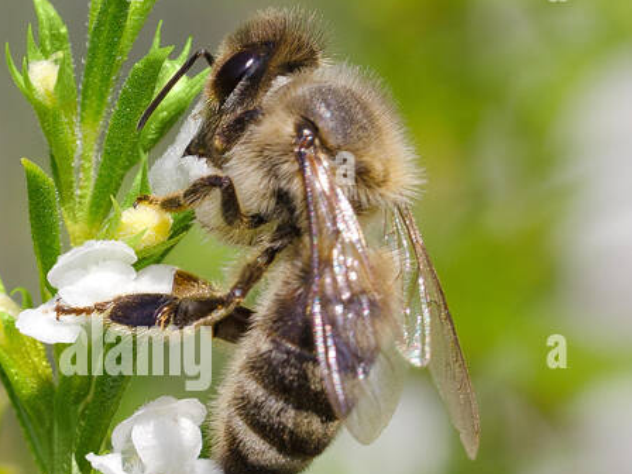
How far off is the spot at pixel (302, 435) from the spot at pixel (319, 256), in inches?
0.2 in
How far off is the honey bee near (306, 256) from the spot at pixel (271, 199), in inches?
0.1 in
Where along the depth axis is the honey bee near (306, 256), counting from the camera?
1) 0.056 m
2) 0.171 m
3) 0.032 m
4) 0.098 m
1
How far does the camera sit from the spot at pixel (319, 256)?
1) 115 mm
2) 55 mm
2
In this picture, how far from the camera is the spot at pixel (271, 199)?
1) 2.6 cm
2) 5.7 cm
2
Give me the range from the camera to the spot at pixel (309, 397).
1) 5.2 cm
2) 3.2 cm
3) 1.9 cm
1
